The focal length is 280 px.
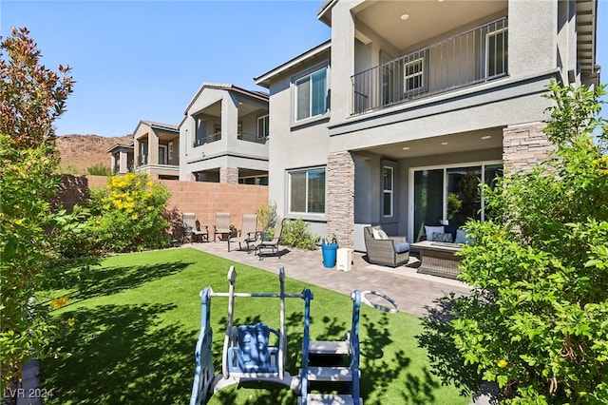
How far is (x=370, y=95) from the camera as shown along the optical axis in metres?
10.9

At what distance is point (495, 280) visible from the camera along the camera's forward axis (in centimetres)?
250

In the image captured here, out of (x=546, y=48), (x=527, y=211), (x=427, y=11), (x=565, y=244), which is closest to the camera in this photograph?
(x=565, y=244)

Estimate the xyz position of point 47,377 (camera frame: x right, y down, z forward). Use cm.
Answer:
(-296, 203, 319)

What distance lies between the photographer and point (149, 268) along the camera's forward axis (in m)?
8.30

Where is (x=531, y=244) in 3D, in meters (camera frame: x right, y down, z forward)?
(2.16, 0.40, 2.62)

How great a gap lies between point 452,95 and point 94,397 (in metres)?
8.67

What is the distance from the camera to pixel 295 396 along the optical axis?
9.79ft

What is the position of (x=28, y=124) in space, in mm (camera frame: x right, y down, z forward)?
(-7561, -2147, 7539)

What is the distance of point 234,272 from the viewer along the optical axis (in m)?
3.06

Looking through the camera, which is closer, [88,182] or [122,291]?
[122,291]

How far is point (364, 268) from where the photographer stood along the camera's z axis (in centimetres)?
834

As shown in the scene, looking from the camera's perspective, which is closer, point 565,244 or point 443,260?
point 565,244

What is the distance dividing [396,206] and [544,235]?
9418 millimetres

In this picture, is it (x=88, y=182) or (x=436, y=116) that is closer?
(x=436, y=116)

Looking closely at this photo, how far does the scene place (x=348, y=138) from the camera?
954 cm

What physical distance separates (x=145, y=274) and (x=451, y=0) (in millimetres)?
12449

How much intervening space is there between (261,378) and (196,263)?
6.75 m

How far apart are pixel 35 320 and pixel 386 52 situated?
12681 millimetres

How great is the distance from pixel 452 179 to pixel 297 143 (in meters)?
6.69

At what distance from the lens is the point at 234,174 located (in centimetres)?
1655

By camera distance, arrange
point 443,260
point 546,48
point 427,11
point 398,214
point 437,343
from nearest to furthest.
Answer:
1. point 437,343
2. point 546,48
3. point 443,260
4. point 427,11
5. point 398,214

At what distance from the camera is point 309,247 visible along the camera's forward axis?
38.3 feet
